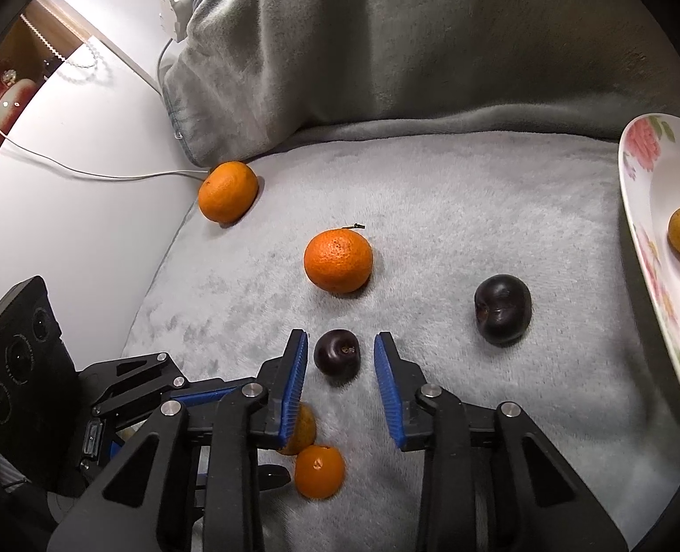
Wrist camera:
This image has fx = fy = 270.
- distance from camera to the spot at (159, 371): 5.1 inches
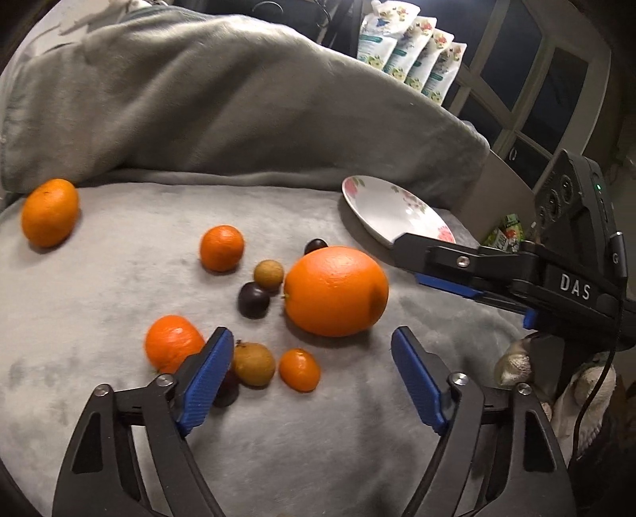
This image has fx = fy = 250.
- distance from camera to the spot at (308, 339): 6.8 inches
